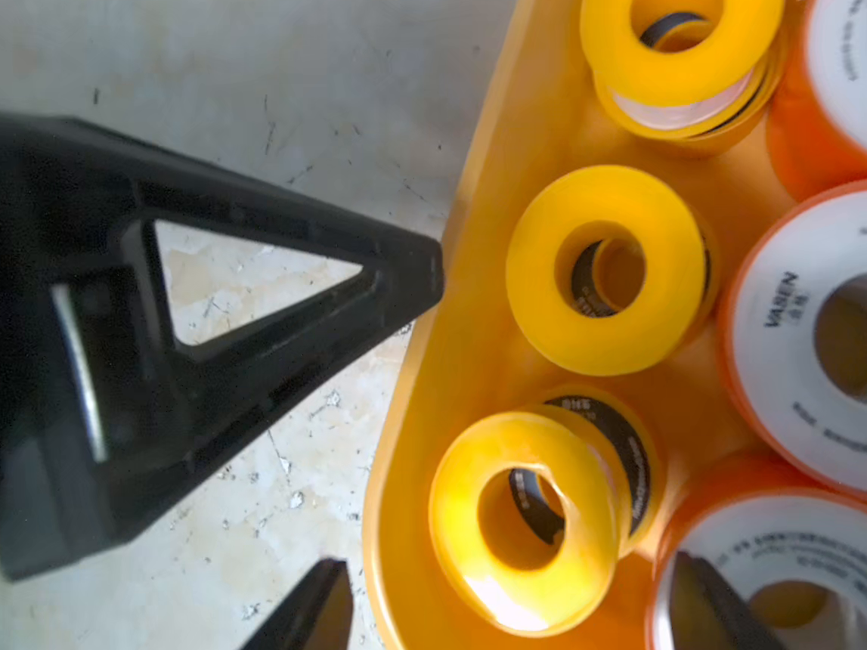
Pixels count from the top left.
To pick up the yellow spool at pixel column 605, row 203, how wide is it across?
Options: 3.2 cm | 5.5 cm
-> 5.5 cm
